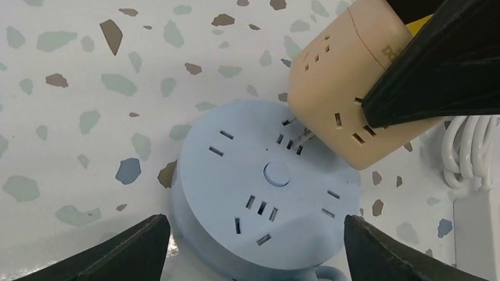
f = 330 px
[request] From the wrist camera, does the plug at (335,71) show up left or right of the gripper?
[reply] Right.
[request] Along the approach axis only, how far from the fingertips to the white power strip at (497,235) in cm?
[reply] About 3.4 centimeters.
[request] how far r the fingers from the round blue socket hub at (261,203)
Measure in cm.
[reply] About 1.6 centimeters.
